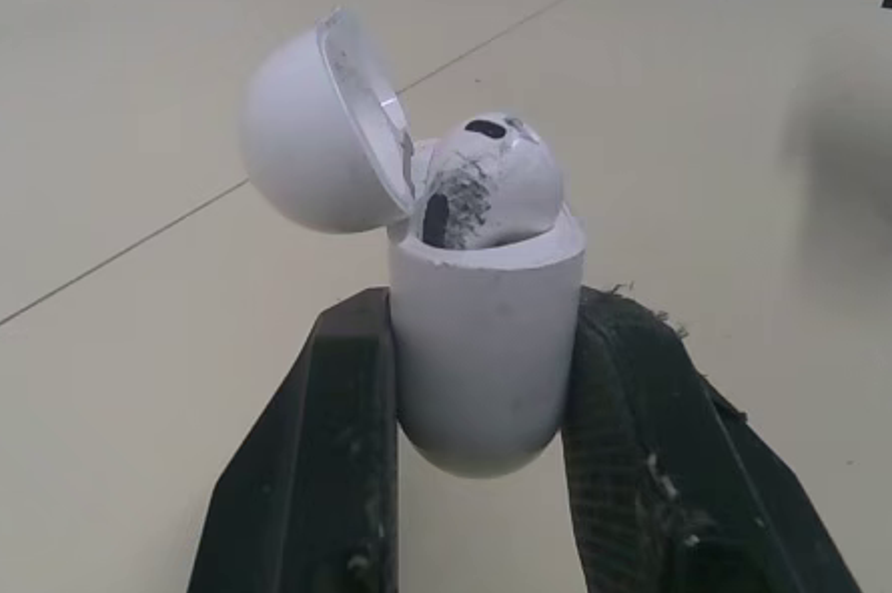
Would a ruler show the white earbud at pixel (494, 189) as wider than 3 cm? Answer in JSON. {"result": false}
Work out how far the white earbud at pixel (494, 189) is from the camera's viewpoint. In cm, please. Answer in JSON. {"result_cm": 7.4}
